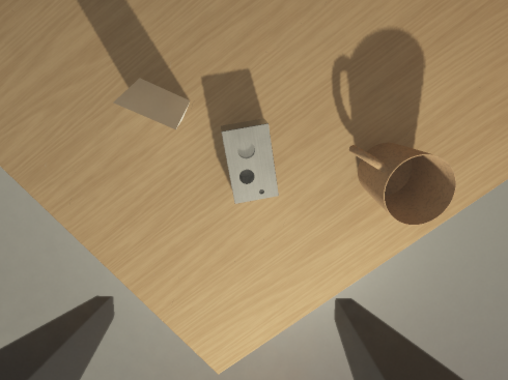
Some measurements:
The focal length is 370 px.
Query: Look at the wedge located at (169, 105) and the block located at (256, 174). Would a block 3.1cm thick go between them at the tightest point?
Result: Yep.
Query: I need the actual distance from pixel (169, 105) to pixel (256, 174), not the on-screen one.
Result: 13.2cm.
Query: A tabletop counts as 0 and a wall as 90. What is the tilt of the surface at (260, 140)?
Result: 0 deg.
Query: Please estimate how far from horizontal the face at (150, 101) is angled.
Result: 76 deg.
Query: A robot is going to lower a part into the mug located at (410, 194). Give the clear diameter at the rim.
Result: 8.6cm.
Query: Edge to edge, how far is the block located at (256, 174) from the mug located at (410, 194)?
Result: 9.5cm.
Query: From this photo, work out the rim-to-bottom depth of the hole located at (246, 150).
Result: 0.7cm.
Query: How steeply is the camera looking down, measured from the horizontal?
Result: 71 deg.
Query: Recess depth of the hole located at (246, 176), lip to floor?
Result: 3.1cm.
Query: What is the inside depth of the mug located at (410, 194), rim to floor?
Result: 9.0cm.
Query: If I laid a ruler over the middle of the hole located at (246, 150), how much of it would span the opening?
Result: 2.1cm.
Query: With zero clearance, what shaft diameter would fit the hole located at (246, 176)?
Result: 1.9cm.
